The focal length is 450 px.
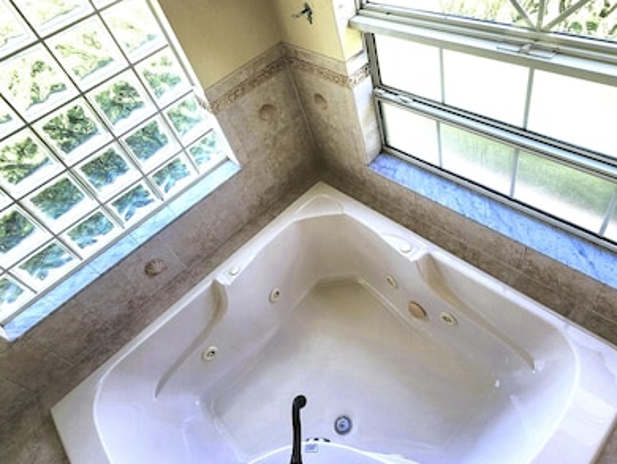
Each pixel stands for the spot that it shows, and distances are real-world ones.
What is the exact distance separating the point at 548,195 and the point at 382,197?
0.87 metres

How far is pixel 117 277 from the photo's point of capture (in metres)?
2.23

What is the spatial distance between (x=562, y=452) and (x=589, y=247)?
796mm

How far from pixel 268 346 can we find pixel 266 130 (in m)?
1.20

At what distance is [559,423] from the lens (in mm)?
1589

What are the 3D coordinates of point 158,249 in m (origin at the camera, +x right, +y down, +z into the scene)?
(-0.73, 0.08, 2.32)

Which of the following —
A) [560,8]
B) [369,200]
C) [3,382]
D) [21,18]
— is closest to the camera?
[560,8]

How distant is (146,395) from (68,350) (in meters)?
0.41

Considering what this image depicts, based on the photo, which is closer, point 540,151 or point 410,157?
point 540,151

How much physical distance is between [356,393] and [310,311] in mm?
545

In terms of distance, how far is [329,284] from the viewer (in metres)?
2.77

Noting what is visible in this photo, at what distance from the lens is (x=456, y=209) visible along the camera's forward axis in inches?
82.0

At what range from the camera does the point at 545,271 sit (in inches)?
74.1

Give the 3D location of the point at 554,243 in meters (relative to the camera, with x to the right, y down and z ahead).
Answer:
(1.05, 0.05, 1.85)

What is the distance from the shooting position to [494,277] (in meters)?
2.02

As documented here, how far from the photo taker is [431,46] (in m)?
1.72

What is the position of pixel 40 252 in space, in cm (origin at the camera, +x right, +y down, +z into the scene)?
(-115, 8, 208)

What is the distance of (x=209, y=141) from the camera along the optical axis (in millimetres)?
2358

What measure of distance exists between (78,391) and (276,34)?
6.12ft

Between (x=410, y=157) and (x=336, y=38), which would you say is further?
(x=410, y=157)

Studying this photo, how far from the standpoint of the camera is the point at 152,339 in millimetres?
2270

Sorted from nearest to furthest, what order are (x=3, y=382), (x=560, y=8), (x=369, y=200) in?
(x=560, y=8)
(x=3, y=382)
(x=369, y=200)
